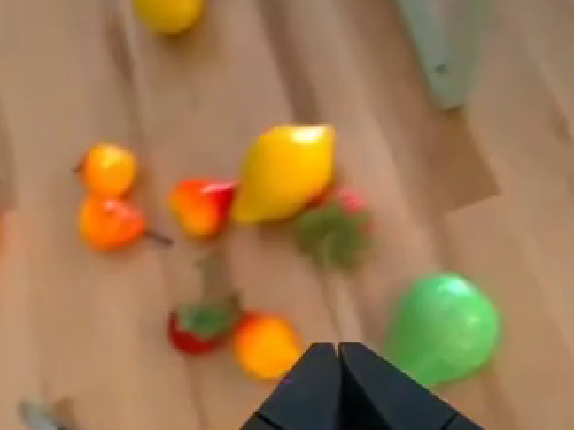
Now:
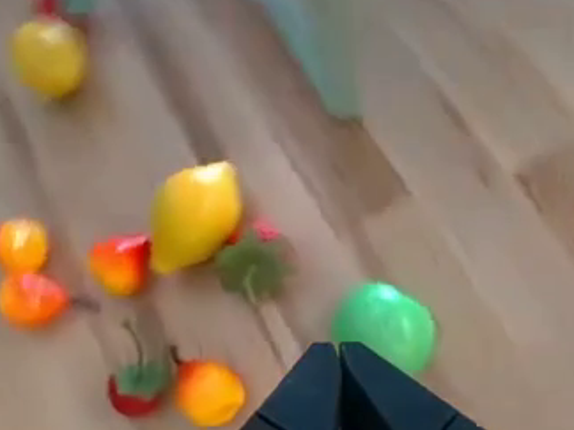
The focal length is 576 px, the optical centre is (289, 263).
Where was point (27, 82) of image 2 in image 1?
[144, 12]
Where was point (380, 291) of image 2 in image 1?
[450, 282]
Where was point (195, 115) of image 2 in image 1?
[299, 76]
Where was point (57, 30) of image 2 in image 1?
out of view
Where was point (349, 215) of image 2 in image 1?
[435, 202]
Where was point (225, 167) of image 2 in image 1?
[324, 132]
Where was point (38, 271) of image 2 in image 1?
[120, 198]
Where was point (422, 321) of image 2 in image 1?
[487, 319]
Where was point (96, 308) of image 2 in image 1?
[169, 244]
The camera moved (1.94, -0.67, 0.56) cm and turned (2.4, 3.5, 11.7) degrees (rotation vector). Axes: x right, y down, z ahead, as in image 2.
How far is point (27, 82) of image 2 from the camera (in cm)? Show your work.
Match in image 1: (144, 12)
Lens distortion: small
Corrected for the turn = (144, 12) rotated by (-2.4, -3.5, -11.7) degrees = (63, 73)
Parallax in x = 63 - 27 = 36 px
Pixels from centre = 63 - 289 = -226 px
Depth = (focal length * move right - pixels from centre * move ahead) / parallax = (576 * 1.94 - (-226) * 0.56) / 36 = (1117.44 - (-126.56)) / 36 = 1244 / 36 = 34.6 cm
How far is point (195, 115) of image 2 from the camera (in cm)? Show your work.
Match in image 1: (299, 76)
Lens distortion: small
Corrected for the turn = (299, 76) rotated by (-2.4, -3.5, -11.7) degrees = (229, 107)
Parallax in x = 229 - 195 = 34 px
Pixels from centre = 229 - 289 = -60 px
Depth = (focal length * move right - pixels from centre * move ahead) / parallax = (576 * 1.94 - (-60) * 0.56) / 34 = (1117.44 - (-33.6)) / 34 = 1151.04 / 34 = 33.9 cm
